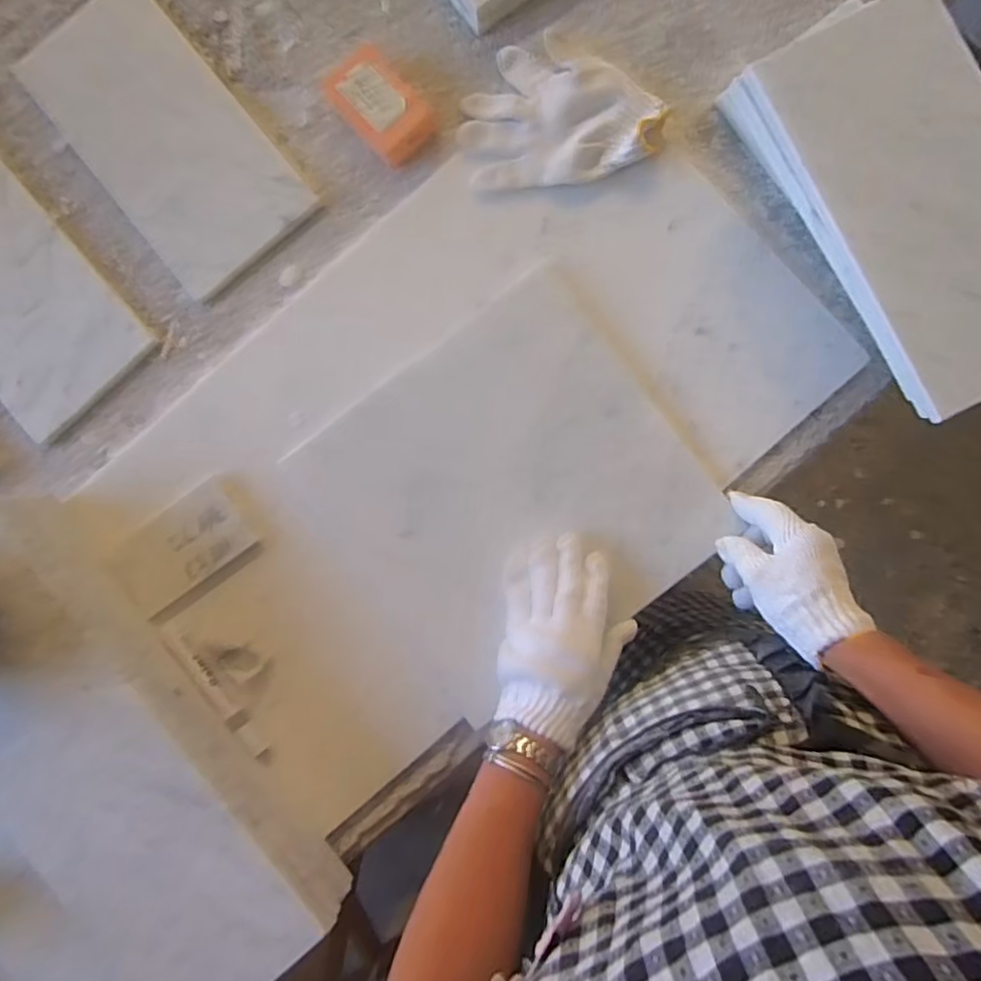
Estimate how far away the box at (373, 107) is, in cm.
58.1
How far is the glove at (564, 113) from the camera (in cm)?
58.0
